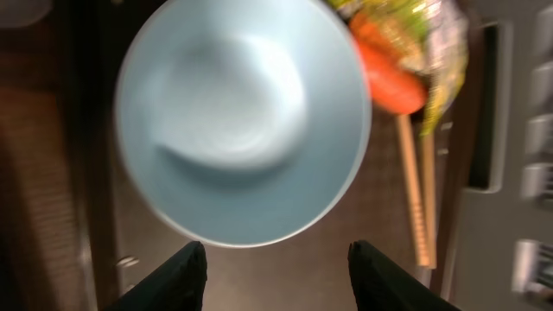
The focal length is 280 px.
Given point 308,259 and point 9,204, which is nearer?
point 9,204

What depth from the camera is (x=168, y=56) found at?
143mm

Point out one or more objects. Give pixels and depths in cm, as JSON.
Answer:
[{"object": "small light-blue bowl", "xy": [238, 122], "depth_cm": 16.7}]

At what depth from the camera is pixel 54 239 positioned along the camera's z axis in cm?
14.0

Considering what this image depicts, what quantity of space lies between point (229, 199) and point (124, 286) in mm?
76

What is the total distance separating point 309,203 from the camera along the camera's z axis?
0.506 feet

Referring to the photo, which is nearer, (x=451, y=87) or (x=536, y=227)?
(x=451, y=87)

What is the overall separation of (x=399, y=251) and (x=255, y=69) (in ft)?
0.69

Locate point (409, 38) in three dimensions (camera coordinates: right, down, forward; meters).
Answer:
(0.078, -0.069, 0.165)

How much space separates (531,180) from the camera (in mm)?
231

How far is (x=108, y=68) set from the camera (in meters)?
0.14

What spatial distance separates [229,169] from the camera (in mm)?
170

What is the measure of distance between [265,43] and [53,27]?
100 millimetres

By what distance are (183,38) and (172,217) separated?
88 millimetres

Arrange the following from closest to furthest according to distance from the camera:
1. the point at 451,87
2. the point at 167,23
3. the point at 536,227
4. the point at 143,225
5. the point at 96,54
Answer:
the point at 167,23 → the point at 96,54 → the point at 143,225 → the point at 451,87 → the point at 536,227

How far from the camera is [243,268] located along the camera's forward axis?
187mm

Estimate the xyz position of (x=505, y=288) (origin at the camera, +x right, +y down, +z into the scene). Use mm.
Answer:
(219, 128, 268)

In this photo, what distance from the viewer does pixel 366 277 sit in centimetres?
8.0
